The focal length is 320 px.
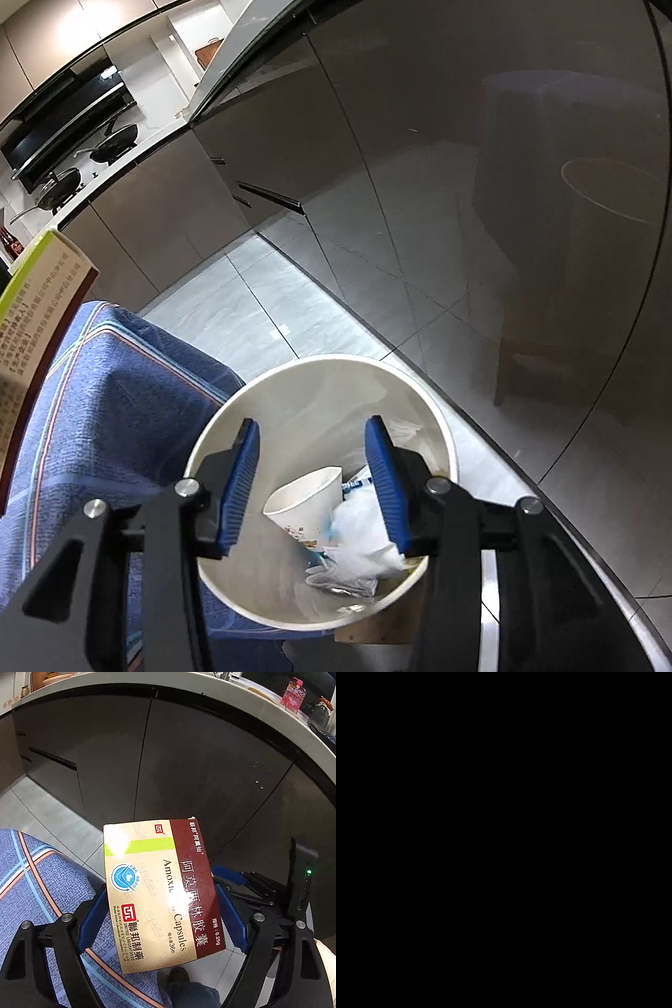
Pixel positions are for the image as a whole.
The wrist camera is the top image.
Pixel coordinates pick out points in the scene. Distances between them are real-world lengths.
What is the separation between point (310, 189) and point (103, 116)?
1800mm

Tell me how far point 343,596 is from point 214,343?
106.4 centimetres

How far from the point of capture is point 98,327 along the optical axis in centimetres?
24.3

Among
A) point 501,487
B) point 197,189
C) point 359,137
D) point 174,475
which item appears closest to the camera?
point 174,475

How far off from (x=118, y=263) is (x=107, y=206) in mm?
323

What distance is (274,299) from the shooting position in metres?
1.201

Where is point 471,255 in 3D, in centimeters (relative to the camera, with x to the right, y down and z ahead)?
(14.2, -8.4, 30.6)

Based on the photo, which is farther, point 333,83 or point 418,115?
point 333,83

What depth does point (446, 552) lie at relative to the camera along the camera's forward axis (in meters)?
0.053

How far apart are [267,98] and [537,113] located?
46.7 centimetres

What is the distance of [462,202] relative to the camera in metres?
0.268

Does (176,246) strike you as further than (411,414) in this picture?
Yes

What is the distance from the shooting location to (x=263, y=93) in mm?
427

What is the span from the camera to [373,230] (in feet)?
1.554

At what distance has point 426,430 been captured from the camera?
0.215 metres

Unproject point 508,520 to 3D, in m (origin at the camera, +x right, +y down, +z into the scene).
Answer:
(0.045, 0.046, 0.064)

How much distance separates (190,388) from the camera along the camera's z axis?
0.893 feet

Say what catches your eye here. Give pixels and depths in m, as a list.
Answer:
- paper cup (304, 501): 0.286 m
- blue-clothed table (118, 394): 0.190 m
- white bin (437, 415): 0.182 m
